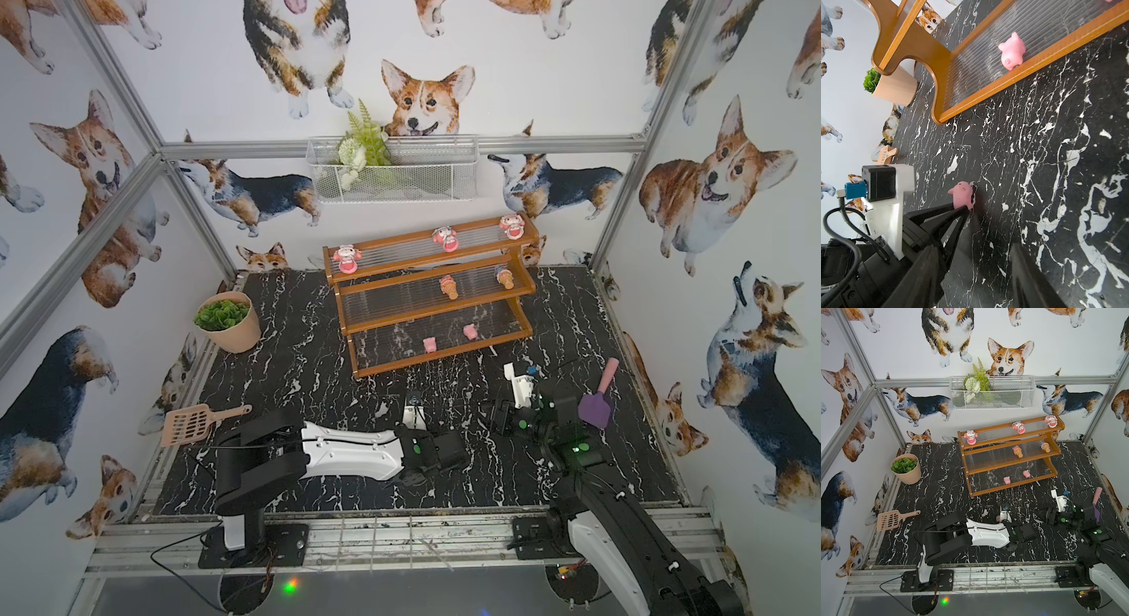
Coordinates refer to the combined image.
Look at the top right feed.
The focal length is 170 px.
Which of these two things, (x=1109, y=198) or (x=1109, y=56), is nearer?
(x=1109, y=198)

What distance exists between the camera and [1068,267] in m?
0.16

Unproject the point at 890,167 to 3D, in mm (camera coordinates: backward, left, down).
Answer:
(-168, 82, 13)

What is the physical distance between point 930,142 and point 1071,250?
0.37 meters

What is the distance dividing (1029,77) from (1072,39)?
6.9 centimetres

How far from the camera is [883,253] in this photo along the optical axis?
18.0 centimetres

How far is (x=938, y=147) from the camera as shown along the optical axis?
1.333ft

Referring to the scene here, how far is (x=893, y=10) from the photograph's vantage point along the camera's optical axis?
1.137 feet

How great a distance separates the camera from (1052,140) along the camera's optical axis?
0.21 meters

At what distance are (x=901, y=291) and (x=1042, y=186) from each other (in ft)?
0.57

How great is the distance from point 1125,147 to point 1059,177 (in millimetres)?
62

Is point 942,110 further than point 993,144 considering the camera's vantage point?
Yes

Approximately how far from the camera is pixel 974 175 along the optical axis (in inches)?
11.49

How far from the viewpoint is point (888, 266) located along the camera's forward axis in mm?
175

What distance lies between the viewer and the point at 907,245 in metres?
0.18

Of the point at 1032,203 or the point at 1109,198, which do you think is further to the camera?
the point at 1032,203

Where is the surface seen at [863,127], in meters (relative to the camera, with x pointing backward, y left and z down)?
(-0.693, 0.448, -0.099)
